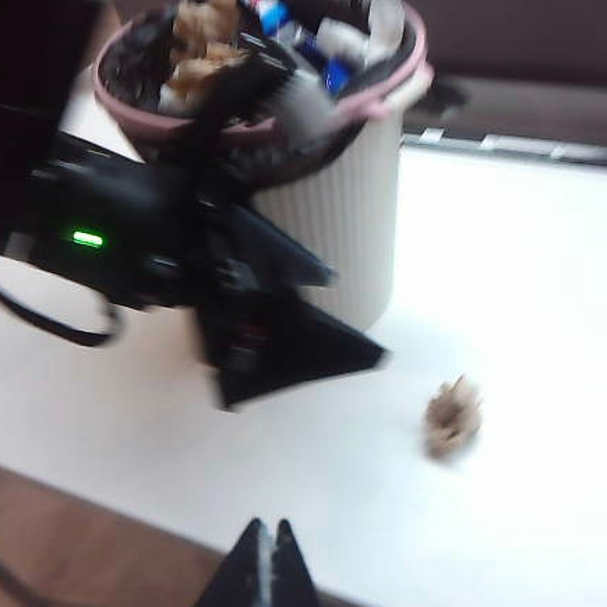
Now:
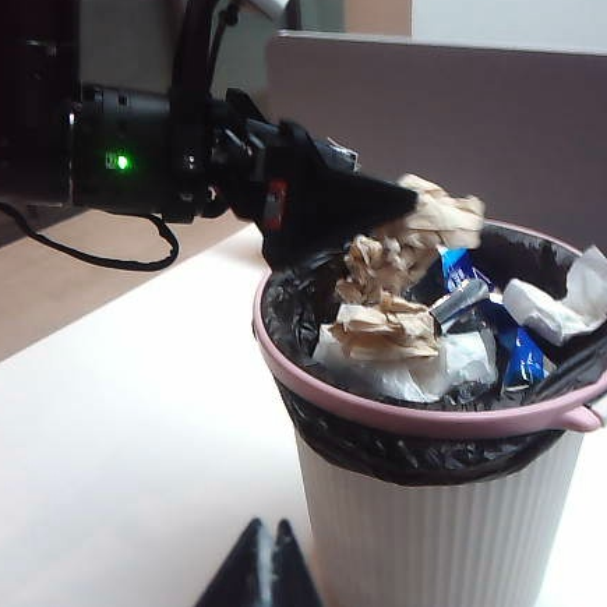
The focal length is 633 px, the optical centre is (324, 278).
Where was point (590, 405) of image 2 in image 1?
[384, 97]
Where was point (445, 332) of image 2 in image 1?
hidden
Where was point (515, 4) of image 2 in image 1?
out of view
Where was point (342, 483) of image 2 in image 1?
hidden
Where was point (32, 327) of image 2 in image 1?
out of view
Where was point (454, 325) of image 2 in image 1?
hidden
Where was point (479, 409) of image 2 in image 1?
hidden
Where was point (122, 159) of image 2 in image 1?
moved
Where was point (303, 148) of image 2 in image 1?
moved
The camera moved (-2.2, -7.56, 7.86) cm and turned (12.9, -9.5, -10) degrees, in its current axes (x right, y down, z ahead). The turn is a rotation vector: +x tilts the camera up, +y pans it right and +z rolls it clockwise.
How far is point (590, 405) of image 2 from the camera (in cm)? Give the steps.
In image 1: (384, 97)
Lens distortion: small
Without the rotation = (384, 97) rotated by (-12.9, 9.5, 10) degrees = (507, 263)
Shift in y = 263 - 405 = -142 px
Pixels from centre = 263 - 278 = -15 px
Depth = (focal length · move down - pixels from centre · move ahead) / shift = (633 · (-7.56) - (-15) · 7.86) / (-142) = (-4785.48 - (-117.9)) / (-142) = -4667.58 / (-142) = 32.9 cm
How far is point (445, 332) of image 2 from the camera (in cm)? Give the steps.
In image 1: hidden, so can't triangulate
Estimated depth ≈ 42.0 cm
